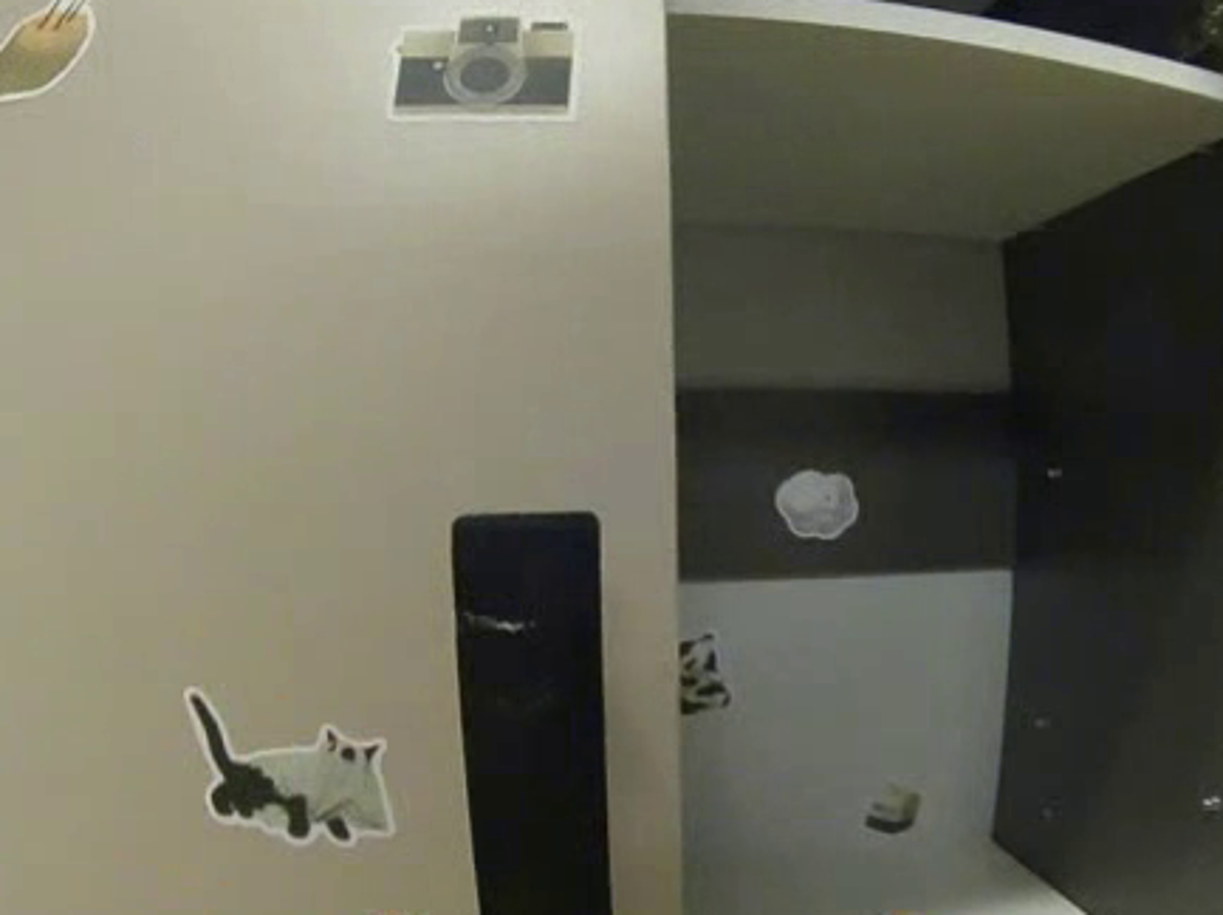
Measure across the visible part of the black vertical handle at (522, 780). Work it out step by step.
Real size ~ 2.9 cm
Edge pixels: (468, 783), (606, 777)
Size in pixels = sqrt((606 - 468)**2 + (783 - 777)**2) = 138 px
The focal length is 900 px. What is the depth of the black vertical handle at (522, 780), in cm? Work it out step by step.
Distance = focal length * real size / size in pixels = 900 * 2.9 / 138 = 18.9 cm
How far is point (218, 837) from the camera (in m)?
0.212
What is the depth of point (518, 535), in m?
0.176
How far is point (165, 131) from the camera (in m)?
0.195
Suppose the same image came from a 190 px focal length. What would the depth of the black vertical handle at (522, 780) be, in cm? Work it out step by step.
Distance = focal length * real size / size in pixels = 190 * 2.9 / 138 = 4.0 cm
